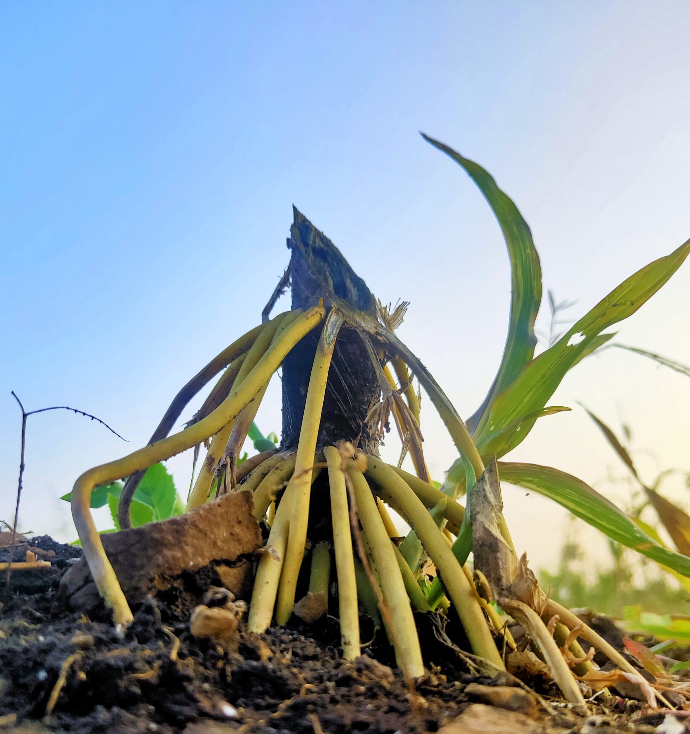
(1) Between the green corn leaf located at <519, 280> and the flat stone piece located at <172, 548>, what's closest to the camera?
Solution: The flat stone piece.
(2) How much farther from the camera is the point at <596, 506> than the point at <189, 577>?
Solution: Approx. 0.036 meters.
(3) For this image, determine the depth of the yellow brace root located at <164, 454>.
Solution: Approx. 0.189 meters.
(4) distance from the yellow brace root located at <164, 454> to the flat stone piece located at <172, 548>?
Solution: Approx. 0.024 meters.
